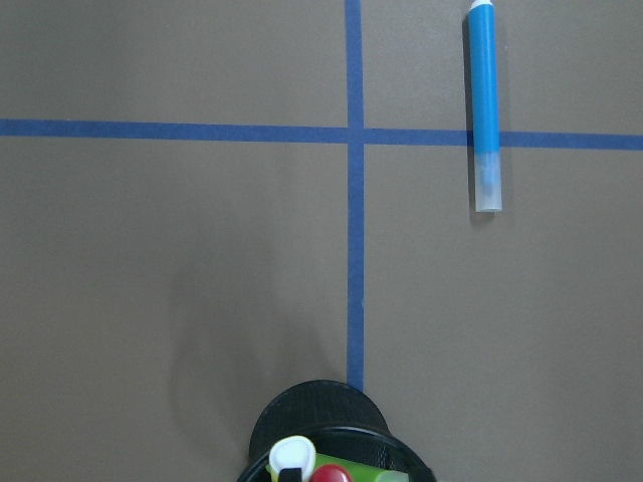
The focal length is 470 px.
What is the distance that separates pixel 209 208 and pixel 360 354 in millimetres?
126

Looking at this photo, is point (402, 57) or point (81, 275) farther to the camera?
point (402, 57)

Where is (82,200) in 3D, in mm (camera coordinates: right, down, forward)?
(-141, -25, 274)

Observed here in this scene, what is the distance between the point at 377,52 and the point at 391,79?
19 millimetres

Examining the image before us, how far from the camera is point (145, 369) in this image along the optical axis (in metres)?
0.270

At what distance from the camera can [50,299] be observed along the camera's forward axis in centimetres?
26.9

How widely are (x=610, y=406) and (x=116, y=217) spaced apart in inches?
12.73

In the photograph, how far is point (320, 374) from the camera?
0.277 metres

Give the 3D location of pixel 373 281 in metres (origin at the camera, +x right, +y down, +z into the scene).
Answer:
(0.031, 0.024, 0.283)

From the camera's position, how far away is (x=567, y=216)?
0.295 metres

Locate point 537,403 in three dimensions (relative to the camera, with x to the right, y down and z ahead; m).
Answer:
(0.132, 0.099, 0.286)

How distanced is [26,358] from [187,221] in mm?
120

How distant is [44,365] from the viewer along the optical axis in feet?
0.874

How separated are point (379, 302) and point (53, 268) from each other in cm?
19.2

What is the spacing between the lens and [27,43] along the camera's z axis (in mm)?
278

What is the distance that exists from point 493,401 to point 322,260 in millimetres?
135

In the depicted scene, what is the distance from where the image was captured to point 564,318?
29.1 cm

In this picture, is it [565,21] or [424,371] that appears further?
[565,21]

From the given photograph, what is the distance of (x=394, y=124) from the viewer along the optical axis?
291 millimetres

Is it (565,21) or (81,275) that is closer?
(81,275)

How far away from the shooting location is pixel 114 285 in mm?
272
